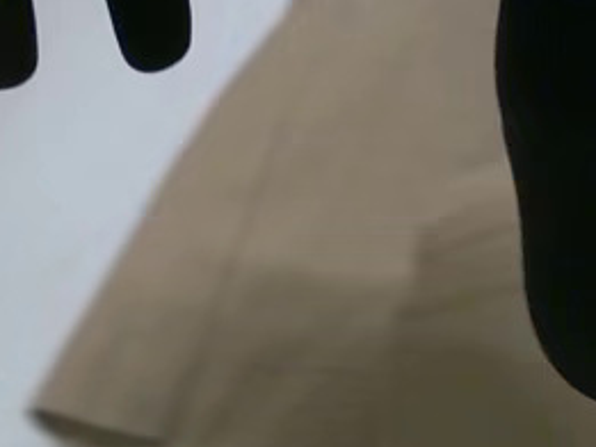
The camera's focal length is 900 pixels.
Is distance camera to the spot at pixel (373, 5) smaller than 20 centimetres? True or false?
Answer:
False
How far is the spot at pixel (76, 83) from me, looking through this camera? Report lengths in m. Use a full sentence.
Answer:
Measured from the camera, the spot at pixel (76, 83) is 0.459 metres away.
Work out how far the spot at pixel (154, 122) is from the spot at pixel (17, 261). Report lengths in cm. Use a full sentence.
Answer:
Measured point to point, the spot at pixel (154, 122) and the spot at pixel (17, 261) are 8.8 centimetres apart.
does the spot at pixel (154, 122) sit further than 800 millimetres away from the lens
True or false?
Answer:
False
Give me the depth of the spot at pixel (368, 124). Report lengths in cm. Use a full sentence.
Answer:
Looking through the camera, the spot at pixel (368, 124) is about 28.0 centimetres away.
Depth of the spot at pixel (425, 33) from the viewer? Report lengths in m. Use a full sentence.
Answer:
Measured from the camera, the spot at pixel (425, 33) is 0.291 metres away.
